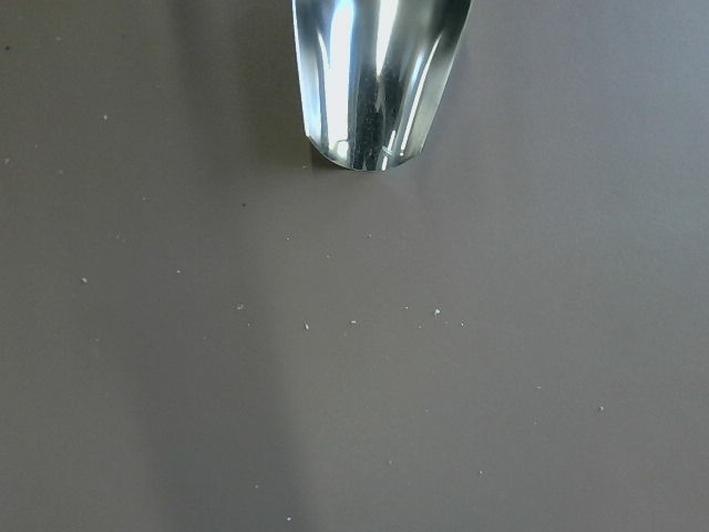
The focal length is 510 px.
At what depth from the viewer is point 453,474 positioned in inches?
12.84

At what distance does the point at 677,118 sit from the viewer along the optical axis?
0.32 metres

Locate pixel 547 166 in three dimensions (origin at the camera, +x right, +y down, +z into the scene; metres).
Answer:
(0.119, -0.060, 0.317)

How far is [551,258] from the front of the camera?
1.051ft

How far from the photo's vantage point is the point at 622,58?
31.5 cm

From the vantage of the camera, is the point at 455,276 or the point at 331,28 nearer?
the point at 331,28

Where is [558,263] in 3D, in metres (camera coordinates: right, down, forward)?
(0.127, -0.001, 0.321)

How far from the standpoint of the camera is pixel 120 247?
0.31 metres

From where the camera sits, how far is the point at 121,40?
0.31 meters

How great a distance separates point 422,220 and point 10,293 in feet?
0.84

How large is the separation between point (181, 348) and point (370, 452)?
0.14 meters

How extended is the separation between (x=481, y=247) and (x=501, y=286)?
0.03 m

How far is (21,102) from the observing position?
0.31 meters

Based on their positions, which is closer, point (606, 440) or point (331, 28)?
point (331, 28)

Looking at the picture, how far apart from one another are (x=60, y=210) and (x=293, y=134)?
148 millimetres

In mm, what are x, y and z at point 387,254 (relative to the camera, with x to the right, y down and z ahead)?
(19, -6, 318)

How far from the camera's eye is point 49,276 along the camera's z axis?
31.2cm

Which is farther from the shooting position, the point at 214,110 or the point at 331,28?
the point at 214,110

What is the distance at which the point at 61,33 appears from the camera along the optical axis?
30.5 cm

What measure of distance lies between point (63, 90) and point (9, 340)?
0.16 meters

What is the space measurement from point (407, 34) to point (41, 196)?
0.779 feet
